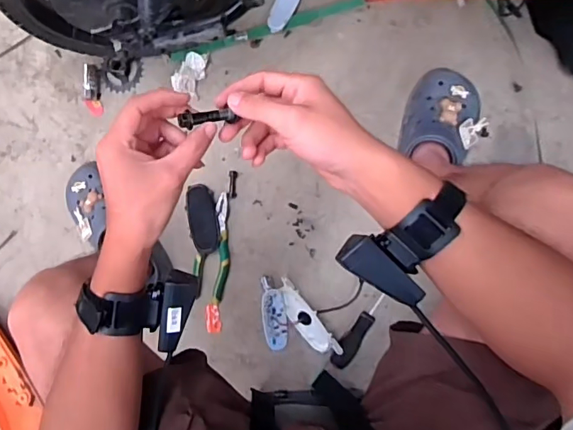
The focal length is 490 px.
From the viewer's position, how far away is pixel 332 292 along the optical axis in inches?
34.84

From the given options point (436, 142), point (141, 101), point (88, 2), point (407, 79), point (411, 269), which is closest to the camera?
point (141, 101)

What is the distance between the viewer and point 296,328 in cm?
86.5

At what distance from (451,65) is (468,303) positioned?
584 mm

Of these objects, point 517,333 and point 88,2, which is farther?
point 88,2

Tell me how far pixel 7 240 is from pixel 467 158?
34.01 inches

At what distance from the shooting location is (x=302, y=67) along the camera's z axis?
929mm

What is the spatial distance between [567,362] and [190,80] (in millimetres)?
733

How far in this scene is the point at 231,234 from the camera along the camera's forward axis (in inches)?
34.96

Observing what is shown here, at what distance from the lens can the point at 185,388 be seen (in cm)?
49.1

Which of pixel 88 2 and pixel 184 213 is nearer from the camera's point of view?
pixel 88 2

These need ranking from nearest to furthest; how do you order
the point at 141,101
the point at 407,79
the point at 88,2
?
the point at 141,101 < the point at 88,2 < the point at 407,79

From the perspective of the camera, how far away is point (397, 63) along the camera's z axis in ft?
2.997

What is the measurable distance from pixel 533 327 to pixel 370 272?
0.116m

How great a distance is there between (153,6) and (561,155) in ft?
2.370

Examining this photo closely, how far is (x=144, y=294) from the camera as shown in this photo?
0.402 metres

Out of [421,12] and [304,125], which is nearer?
[304,125]

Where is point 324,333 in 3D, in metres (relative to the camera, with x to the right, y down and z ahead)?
(0.061, 0.204, 0.853)

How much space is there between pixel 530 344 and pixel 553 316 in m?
0.026

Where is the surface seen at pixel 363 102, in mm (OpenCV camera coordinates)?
(135, -205, 928)

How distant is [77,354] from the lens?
1.258 feet

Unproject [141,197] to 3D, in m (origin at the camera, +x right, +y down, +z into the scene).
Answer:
(-0.116, -0.014, 0.372)

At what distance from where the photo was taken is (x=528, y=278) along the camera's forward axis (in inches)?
15.28
